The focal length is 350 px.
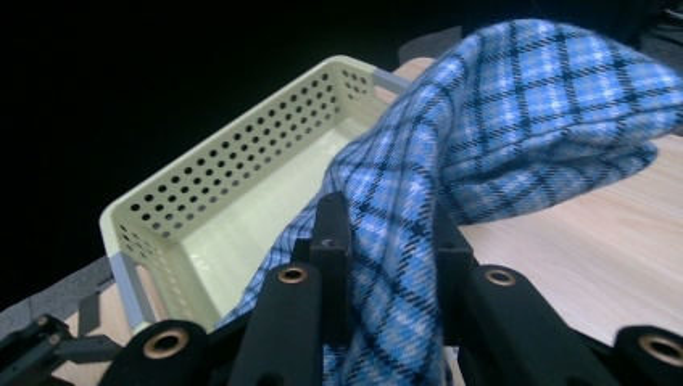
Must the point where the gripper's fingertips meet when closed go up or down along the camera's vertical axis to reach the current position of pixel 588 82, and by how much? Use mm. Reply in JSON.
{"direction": "up", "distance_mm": 33}

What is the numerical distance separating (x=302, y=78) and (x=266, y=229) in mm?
168

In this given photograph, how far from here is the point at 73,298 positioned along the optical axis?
1.048 metres

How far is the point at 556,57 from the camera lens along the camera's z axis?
87mm

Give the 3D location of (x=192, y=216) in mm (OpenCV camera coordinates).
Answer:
(-162, 26, 381)

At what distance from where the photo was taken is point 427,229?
0.243ft

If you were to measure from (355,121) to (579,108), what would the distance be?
35.7 centimetres

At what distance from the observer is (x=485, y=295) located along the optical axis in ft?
0.213

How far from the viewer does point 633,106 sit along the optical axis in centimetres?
8.1

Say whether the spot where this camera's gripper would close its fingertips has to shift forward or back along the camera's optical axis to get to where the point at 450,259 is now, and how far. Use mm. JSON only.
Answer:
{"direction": "back", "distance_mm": 39}

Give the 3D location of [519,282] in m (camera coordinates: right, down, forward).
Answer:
(0.035, 0.018, 0.069)

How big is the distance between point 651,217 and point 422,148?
0.305 meters

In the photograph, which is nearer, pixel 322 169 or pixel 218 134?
pixel 218 134

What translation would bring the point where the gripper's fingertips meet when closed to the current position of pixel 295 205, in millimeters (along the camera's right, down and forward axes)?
(-58, 7, 268)

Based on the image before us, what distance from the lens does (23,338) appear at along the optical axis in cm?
23.3

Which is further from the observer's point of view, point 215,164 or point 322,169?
point 322,169

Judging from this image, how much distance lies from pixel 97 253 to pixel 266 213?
0.804 meters

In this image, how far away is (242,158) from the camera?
381 mm

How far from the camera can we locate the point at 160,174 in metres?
0.336

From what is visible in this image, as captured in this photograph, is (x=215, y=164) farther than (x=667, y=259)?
Yes

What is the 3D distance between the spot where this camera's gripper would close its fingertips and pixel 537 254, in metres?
0.231

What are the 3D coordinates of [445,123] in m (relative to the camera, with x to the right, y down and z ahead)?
(0.026, -0.017, 0.086)

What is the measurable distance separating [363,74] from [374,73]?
0.057 ft

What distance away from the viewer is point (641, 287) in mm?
250

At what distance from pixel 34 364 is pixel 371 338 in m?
0.262

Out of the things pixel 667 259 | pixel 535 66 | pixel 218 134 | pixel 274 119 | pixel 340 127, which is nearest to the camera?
pixel 535 66

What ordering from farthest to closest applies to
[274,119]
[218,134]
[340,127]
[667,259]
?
1. [340,127]
2. [274,119]
3. [218,134]
4. [667,259]
